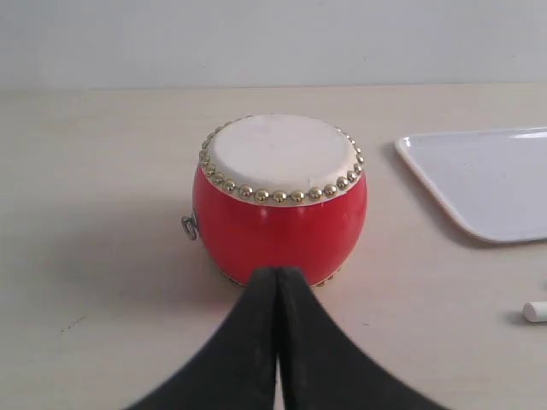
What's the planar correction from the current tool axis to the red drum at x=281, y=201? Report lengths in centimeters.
right: 0.5, down: 3.3
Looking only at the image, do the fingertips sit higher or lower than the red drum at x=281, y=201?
lower
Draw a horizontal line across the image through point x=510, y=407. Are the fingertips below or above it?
above
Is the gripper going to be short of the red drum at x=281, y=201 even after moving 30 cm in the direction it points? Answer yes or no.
no
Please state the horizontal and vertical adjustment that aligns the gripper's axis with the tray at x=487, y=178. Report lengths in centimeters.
right: 23.6, down: 8.5
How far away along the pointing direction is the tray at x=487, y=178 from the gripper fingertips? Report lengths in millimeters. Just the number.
340
